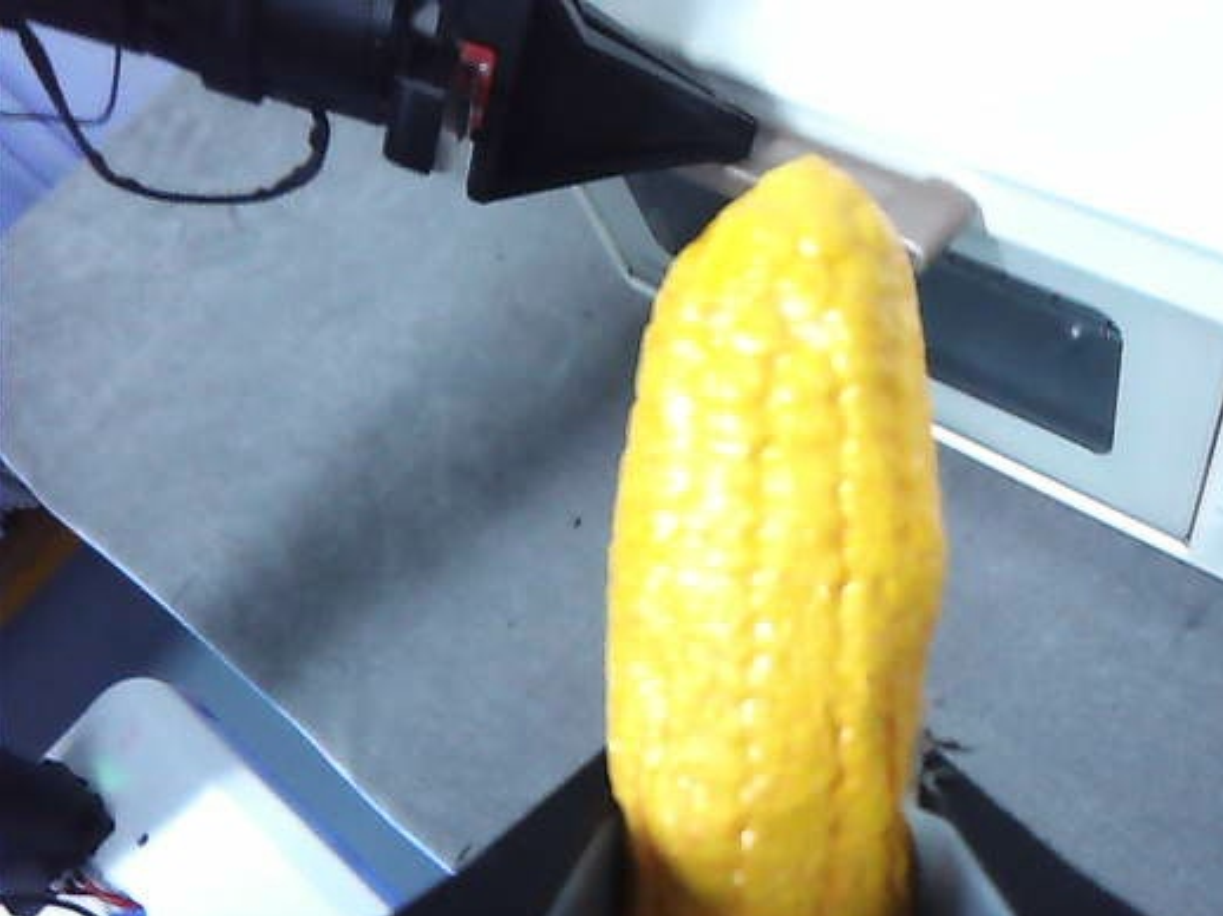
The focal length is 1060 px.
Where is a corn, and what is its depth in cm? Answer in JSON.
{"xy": [766, 520], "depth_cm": 9.8}
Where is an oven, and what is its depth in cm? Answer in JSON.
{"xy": [1179, 310], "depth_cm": 28.7}
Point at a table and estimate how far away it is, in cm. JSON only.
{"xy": [468, 470], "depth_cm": 53.4}
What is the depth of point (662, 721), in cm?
10.0
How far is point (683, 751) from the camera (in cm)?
10.0
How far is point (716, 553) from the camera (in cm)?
9.9
